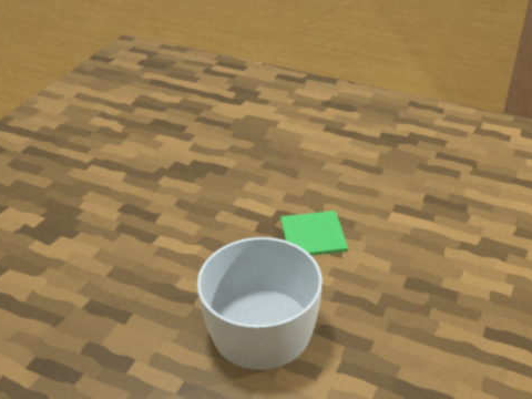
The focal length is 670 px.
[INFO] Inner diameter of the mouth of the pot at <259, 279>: 9.7 cm
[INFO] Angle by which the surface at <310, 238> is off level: 0 deg
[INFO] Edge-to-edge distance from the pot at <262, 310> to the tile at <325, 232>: 4.7 cm
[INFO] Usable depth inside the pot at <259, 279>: 5.8 cm
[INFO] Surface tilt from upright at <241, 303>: 89 deg
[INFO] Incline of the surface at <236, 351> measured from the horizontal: 81 deg
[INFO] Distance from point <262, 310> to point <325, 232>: 12.1 cm
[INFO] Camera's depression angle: 39 deg
